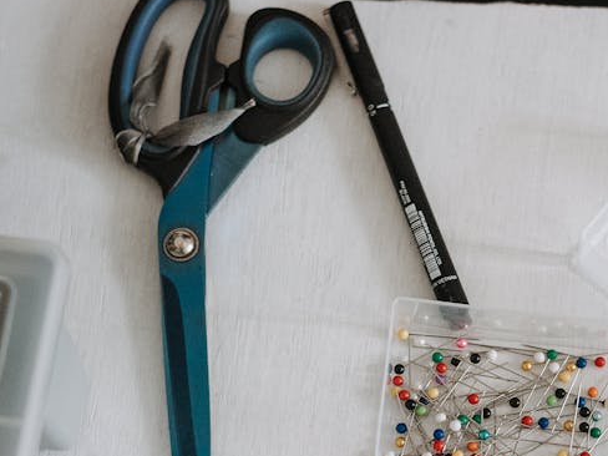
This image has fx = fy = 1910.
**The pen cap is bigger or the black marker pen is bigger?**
black marker pen

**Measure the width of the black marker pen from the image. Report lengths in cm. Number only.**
1.0

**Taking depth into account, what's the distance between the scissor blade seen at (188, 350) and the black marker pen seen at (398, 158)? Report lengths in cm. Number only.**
11.7

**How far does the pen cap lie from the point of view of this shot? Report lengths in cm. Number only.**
79.8

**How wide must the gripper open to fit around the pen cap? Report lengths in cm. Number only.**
1.1

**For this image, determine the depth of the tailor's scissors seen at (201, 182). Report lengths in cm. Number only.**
76.9

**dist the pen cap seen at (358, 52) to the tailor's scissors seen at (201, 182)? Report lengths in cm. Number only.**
8.8

